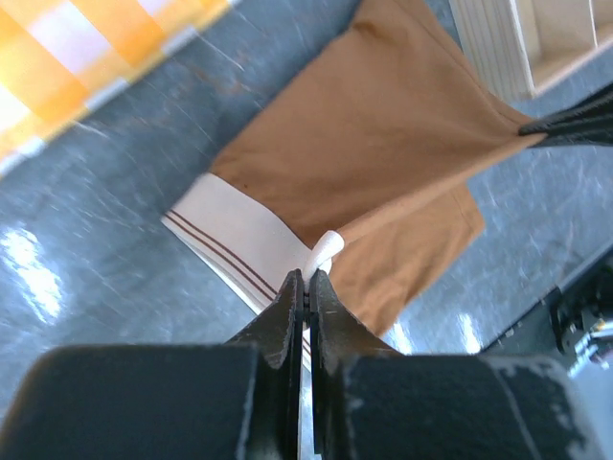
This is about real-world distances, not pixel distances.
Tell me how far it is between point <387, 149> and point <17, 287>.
Approximately 0.214 m.
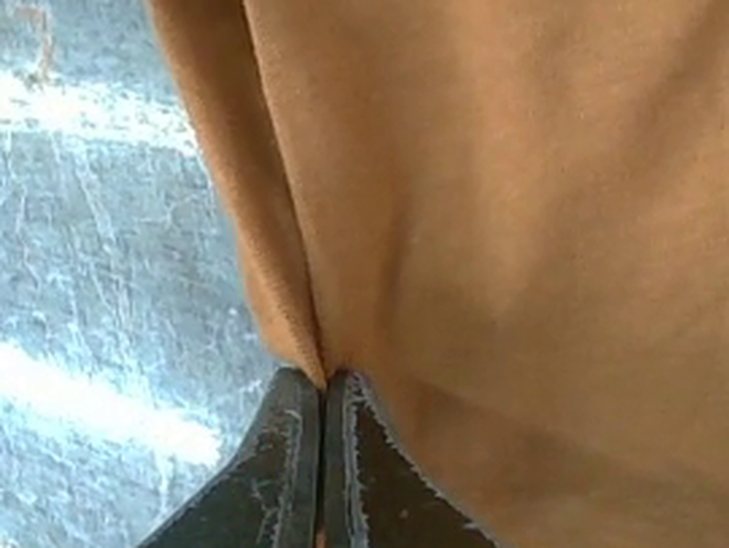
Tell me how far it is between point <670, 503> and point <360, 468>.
Approximately 0.061 m.
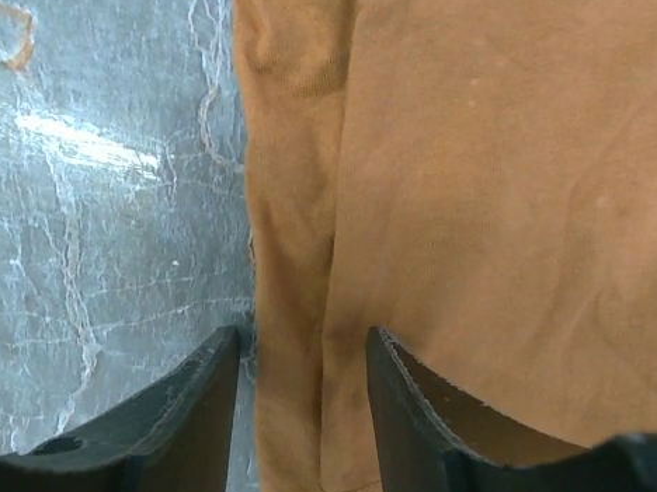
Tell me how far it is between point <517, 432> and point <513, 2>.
Approximately 0.097 m.
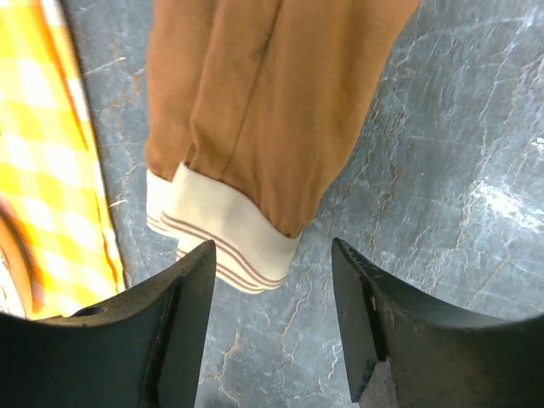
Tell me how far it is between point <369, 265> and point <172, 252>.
Approximately 0.151 m.
